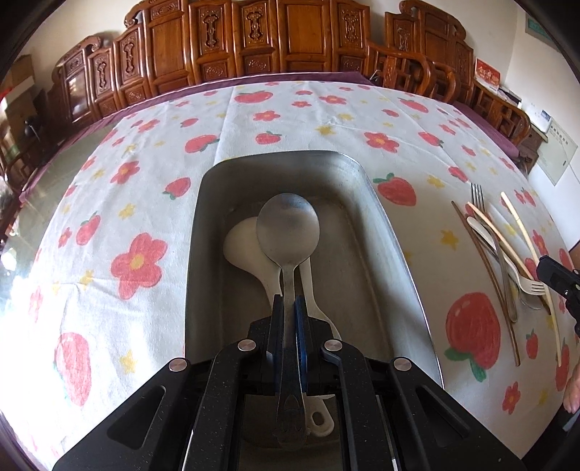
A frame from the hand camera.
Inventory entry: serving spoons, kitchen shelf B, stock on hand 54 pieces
Prompt: Does the spot at pixel (x=283, y=78) sit beyond the 58 centimetres mark from the camera?
Response: Yes.

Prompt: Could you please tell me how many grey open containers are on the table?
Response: There is one grey open container on the table.

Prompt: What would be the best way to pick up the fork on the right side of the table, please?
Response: Grip the handle, avoiding the tines.

Prompt: distance camera the white spoon @ (x=241, y=242)
I need it in centimetres. Round it. Digits only.
Response: 16

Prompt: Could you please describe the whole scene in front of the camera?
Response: A table is covered with a white cloth printed with strawberries and flowers, and a grey open container on it holds spoons. More utensils, including a fork and some thin sticks, lie on the right side of the table. Carved wooden seating stands behind it, and dark gripper fingers reach in at the bottom.

Prompt: Estimate the camera's range to the point @ (x=206, y=202). I need it in centimetres. Round it. Digits only.
Response: 15

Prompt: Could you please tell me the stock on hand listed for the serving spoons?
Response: The stock on hand listed is 54 pieces.

